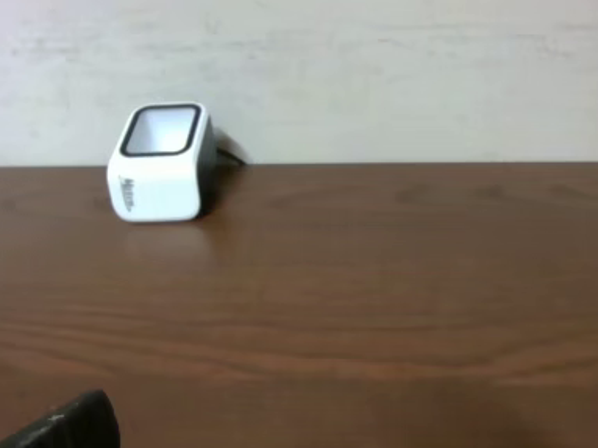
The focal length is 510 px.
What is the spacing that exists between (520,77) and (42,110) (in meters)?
0.56

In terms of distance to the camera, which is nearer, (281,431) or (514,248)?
(281,431)

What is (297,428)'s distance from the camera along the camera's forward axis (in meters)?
0.29

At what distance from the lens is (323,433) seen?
11.24 inches

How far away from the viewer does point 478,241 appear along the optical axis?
439 mm

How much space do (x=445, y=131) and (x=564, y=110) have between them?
13.3cm

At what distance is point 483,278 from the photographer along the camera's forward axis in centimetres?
39.1

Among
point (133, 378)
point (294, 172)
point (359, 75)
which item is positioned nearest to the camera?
point (133, 378)

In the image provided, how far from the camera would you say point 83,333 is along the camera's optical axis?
38.9 cm

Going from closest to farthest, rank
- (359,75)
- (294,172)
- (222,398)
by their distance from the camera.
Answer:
(222,398)
(359,75)
(294,172)

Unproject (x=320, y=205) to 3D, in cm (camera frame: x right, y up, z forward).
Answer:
(2.5, 1.9, 52.9)

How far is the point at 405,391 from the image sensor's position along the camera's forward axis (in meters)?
0.30

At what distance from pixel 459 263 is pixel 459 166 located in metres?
0.20

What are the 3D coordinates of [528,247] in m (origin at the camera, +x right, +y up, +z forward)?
(0.201, -0.020, 0.421)

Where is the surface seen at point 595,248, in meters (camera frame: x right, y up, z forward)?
(0.257, -0.021, 0.410)

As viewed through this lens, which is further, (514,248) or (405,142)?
(405,142)

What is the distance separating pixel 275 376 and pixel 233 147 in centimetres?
36.6

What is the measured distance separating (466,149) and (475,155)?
0.56 inches

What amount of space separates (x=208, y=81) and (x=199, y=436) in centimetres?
41.7

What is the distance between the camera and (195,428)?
300mm

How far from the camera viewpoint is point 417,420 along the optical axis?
0.931 feet

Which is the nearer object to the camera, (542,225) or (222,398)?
(222,398)

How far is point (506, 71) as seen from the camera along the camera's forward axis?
0.53 meters
